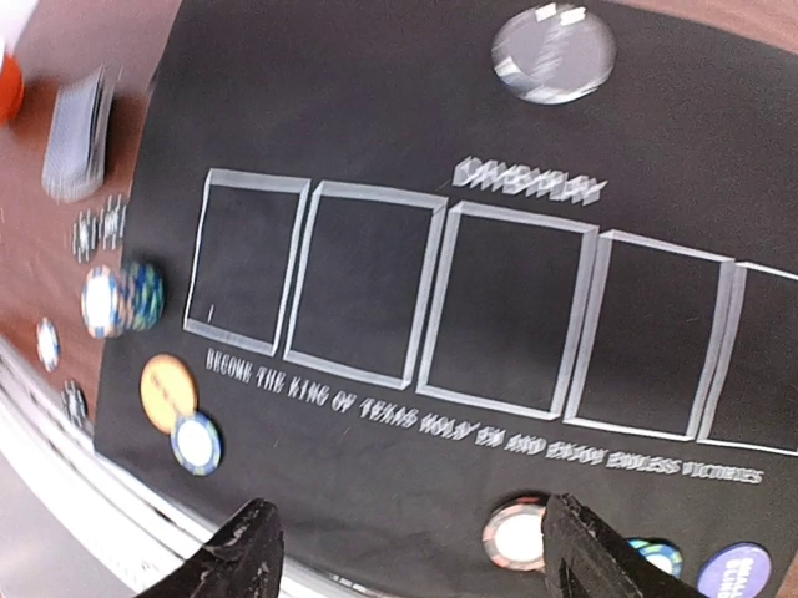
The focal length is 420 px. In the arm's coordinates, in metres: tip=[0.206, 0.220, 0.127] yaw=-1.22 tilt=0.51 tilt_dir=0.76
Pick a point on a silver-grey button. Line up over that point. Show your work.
Silver-grey button: at (555, 49)
Where the gripper would land: (460, 415)
Gap right in the image ≈ 0.062 m
Gap up in the image ≈ 0.189 m
Image right, in the arm's axes = (cos(yaw), sin(yaw)) = (cos(-1.22), sin(-1.22)) = (0.344, -0.939)
Image up, in the arm's axes = (-sin(yaw), cos(yaw)) = (0.939, 0.344)
Move = gap right * image right + gap up * image up = 0.062 * (0.344, -0.939) + 0.189 * (0.939, 0.344) = (0.199, 0.007) m
New position = tip + move = (0.206, 0.220) + (0.199, 0.007) = (0.405, 0.227) m
Distance to move = sqrt(0.199^2 + 0.007^2) = 0.199 m
Lined up before moving (within 0.02 m)? 0.199 >= 0.02, so no
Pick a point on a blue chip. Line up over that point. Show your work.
Blue chip: at (195, 435)
Where the gripper would land: (460, 415)
Gap right in the image ≈ -0.164 m
Gap up in the image ≈ -0.023 m
Image right, in the arm's axes = (cos(yaw), sin(yaw)) = (cos(-1.22), sin(-1.22)) = (0.344, -0.939)
Image up, in the arm's axes = (-sin(yaw), cos(yaw)) = (0.939, 0.344)
Move = gap right * image right + gap up * image up = -0.164 * (0.344, -0.939) + (-0.023) * (0.939, 0.344) = (-0.078, 0.146) m
New position = tip + move = (0.206, 0.220) + (-0.078, 0.146) = (0.128, 0.366) m
Distance to move = sqrt((-0.078)^2 + 0.146^2) = 0.166 m
Lined up before moving (within 0.02 m)? 0.166 >= 0.02, so no
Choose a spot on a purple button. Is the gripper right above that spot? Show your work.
Purple button: at (725, 579)
Where the gripper would land: (460, 415)
Gap right in the image ≈ 0.161 m
Gap up in the image ≈ -0.112 m
Image right, in the arm's axes = (cos(yaw), sin(yaw)) = (cos(-1.22), sin(-1.22)) = (0.344, -0.939)
Image up, in the arm's axes = (-sin(yaw), cos(yaw)) = (0.939, 0.344)
Move = gap right * image right + gap up * image up = 0.161 * (0.344, -0.939) + (-0.112) * (0.939, 0.344) = (-0.050, -0.190) m
New position = tip + move = (0.206, 0.220) + (-0.050, -0.190) = (0.156, 0.030) m
Distance to move = sqrt((-0.050)^2 + (-0.190)^2) = 0.196 m
Lined up (within 0.02 m)? 0.196 >= 0.02, so no
